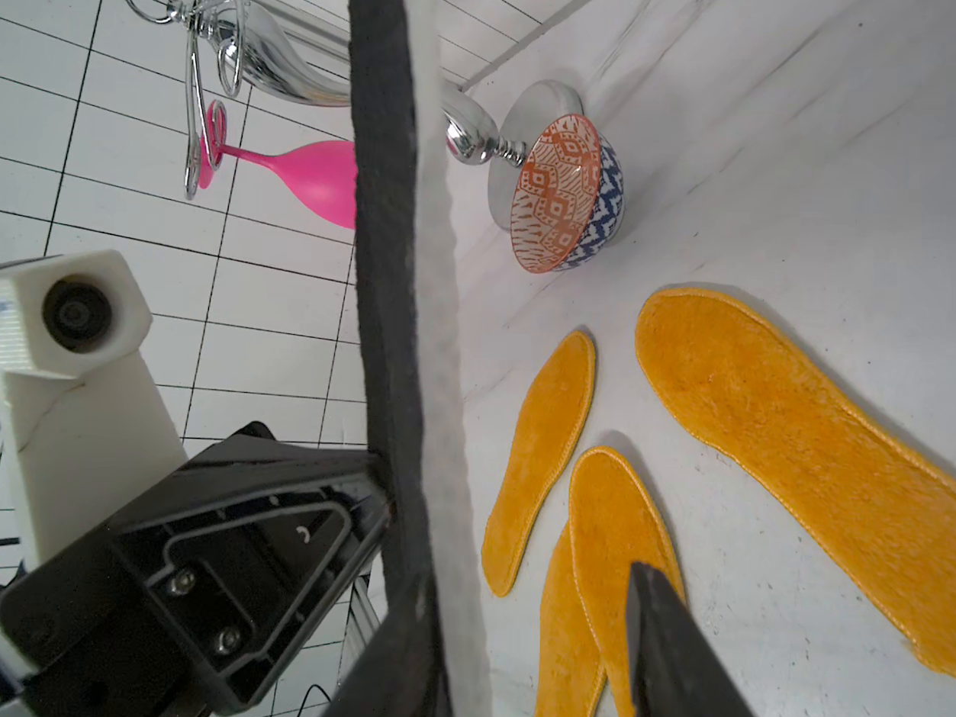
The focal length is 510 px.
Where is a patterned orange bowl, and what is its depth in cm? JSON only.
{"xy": [568, 192], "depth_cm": 43.8}
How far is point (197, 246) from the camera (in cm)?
68.6
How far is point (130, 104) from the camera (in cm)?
64.2
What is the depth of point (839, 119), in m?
0.271
